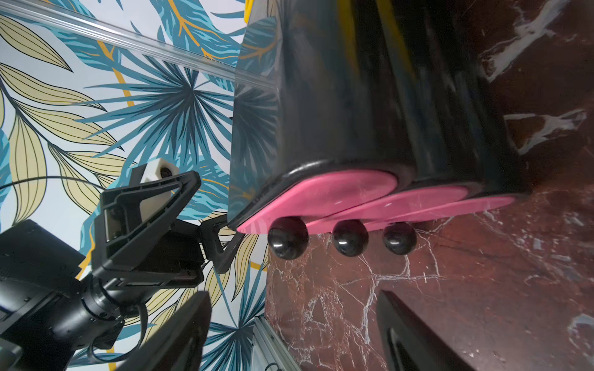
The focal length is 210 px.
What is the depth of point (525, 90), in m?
0.16
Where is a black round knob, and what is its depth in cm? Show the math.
Location: (287, 232)
Opposite edges: (267, 238), (308, 238)
Apparent size = 308 - 267 = 41 px
Actual size ≈ 2.8 cm
Depth = focal length · actual size / apparent size = 210 · 2.8 / 41 = 14.3 cm
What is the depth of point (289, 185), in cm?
9.6
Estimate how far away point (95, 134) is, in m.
0.54
